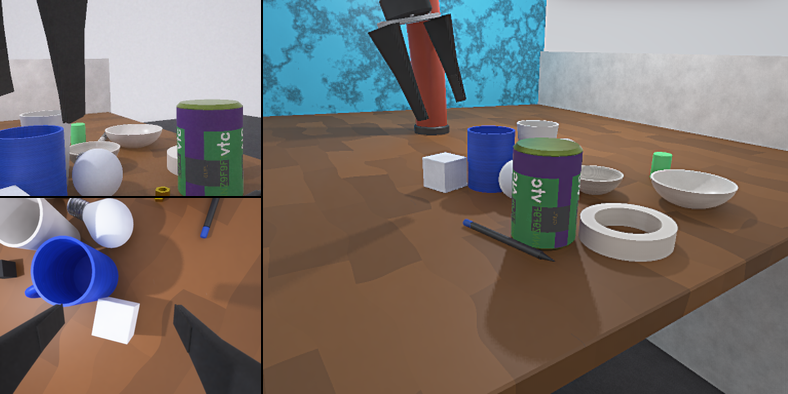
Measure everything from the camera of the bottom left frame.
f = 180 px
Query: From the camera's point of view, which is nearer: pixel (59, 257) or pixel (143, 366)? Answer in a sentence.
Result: Out of pixel (59, 257) and pixel (143, 366), closest to the camera is pixel (59, 257).
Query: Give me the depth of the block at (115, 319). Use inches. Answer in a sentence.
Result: Seen from the camera, the block at (115, 319) lies at a depth of 8.6 inches.
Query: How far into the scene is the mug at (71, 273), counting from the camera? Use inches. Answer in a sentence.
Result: The estimated depth of the mug at (71, 273) from the camera is 10.5 inches.
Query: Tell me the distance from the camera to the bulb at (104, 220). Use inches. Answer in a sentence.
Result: Measured from the camera, the bulb at (104, 220) is 8.1 inches away.
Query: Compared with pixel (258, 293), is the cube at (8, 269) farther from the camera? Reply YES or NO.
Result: YES
